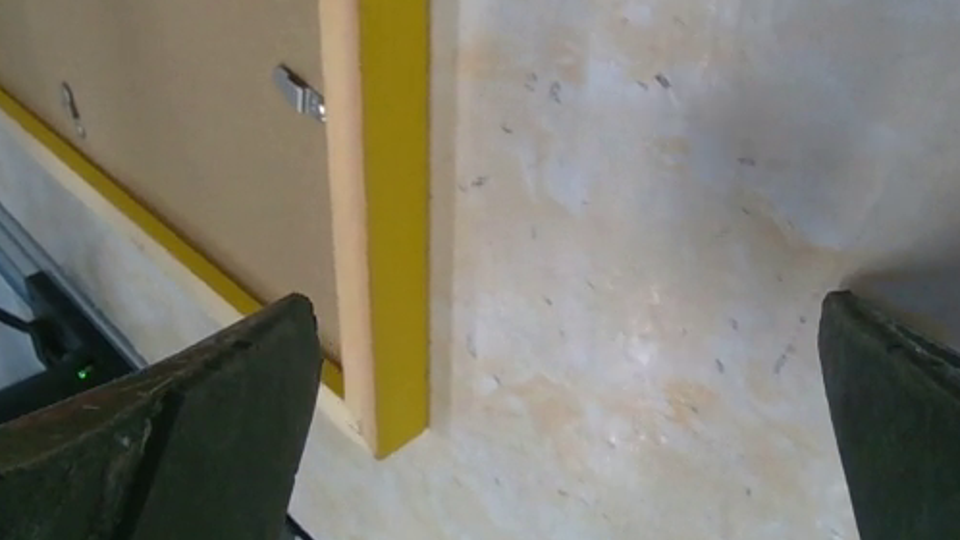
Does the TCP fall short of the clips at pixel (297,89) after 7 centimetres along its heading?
yes
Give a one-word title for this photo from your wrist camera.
Frame
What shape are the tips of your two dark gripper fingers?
They taper towards blunt, narrow ends.
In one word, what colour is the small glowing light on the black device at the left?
Green
